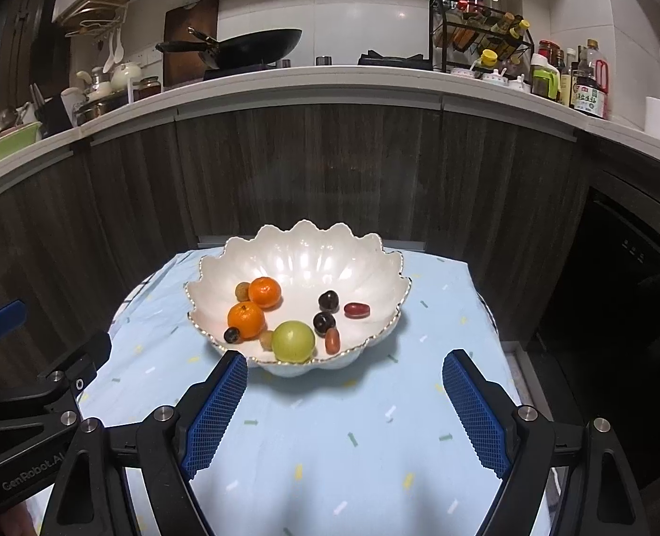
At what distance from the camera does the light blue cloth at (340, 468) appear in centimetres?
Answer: 21.7
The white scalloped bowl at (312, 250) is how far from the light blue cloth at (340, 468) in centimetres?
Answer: 32.7
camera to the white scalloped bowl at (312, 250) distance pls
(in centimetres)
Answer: 46.7
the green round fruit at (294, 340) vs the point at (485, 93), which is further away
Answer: point at (485, 93)
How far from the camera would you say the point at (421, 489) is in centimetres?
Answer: 19.0
